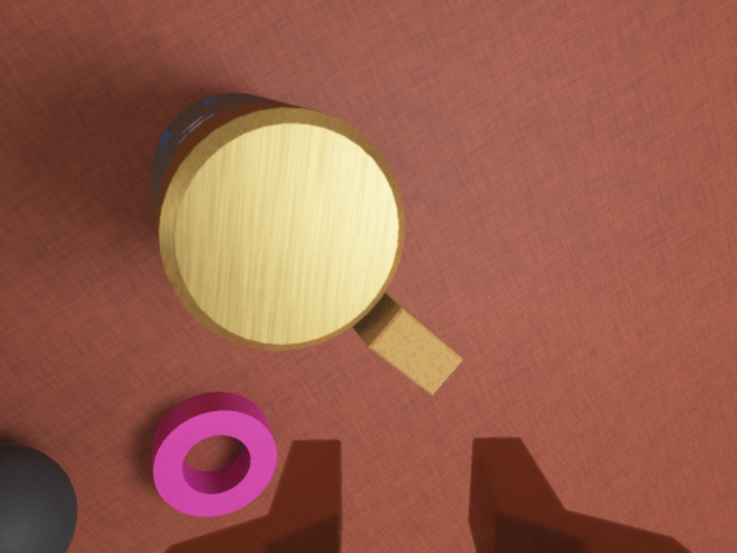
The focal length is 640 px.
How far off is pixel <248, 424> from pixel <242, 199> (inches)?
6.1 inches
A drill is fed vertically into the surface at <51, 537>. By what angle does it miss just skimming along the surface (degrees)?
40 degrees
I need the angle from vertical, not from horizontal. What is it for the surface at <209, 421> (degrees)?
90 degrees
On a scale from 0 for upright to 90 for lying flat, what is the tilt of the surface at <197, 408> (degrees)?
0 degrees
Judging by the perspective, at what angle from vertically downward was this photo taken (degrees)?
26 degrees
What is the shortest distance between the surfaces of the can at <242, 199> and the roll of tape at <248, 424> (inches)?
2.7 inches
